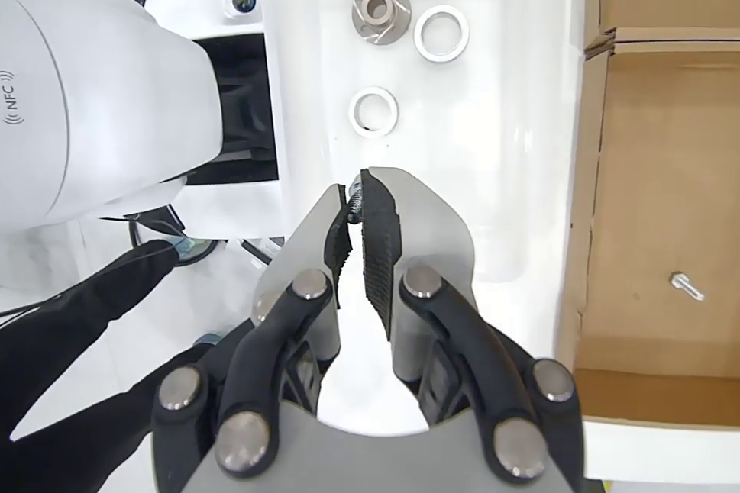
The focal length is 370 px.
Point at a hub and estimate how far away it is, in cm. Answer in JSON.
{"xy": [381, 13], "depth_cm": 32.7}
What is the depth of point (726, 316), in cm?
32.7
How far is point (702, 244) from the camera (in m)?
0.320
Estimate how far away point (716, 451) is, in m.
0.355
